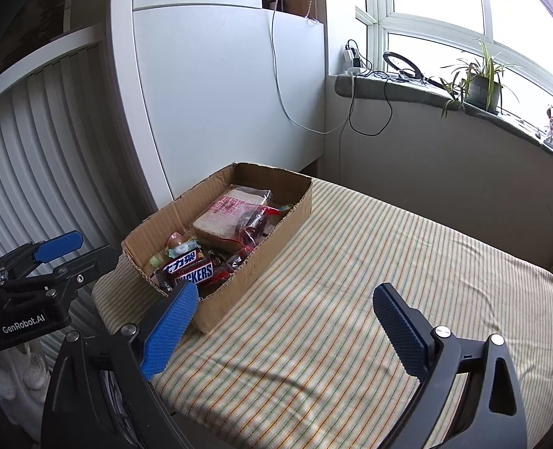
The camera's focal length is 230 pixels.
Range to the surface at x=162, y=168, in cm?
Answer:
36.2 centimetres.
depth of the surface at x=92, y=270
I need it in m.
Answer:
0.108 metres.
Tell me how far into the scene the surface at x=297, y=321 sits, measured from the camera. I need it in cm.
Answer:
23.0 centimetres.
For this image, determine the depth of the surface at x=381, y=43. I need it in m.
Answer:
0.918 metres.
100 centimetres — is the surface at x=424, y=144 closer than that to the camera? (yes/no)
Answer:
Yes.
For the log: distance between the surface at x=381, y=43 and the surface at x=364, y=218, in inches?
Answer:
51.9 inches.
